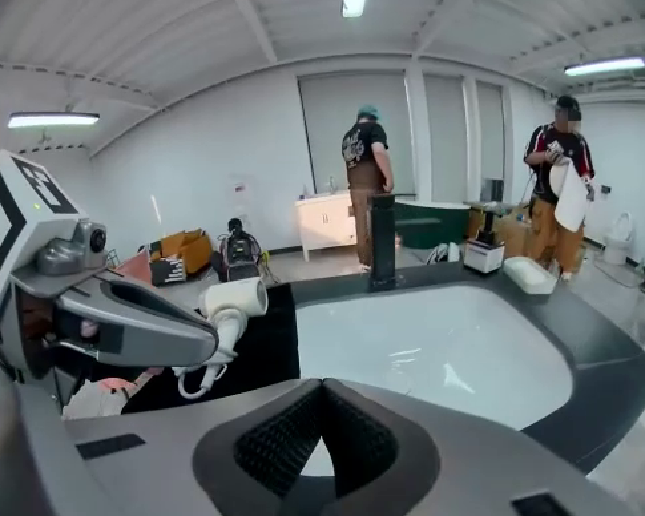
In camera coordinates, the surface at <422, 196> has a depth of 2.83 meters.
In camera coordinates, the surface at <383, 259> has a depth of 0.41 meters.
In camera coordinates, the surface at <495, 309> has a depth of 0.30 meters.
In camera coordinates, the surface at <205, 206> has a depth of 2.91 meters.
